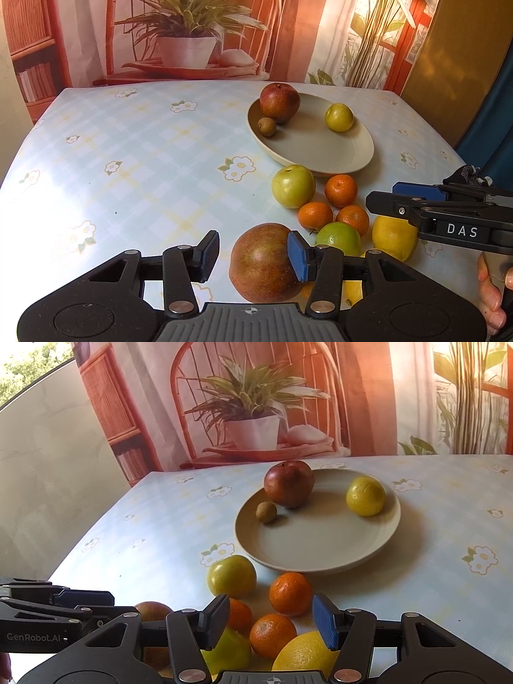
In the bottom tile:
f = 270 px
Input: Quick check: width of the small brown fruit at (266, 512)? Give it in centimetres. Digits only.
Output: 2.9
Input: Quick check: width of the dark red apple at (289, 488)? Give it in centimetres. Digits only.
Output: 6.3
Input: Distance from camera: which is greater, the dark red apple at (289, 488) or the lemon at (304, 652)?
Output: dark red apple
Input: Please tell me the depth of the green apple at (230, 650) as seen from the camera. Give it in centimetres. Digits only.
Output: 18.0
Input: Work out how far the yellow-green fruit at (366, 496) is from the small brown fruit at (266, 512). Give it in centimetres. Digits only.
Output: 12.6
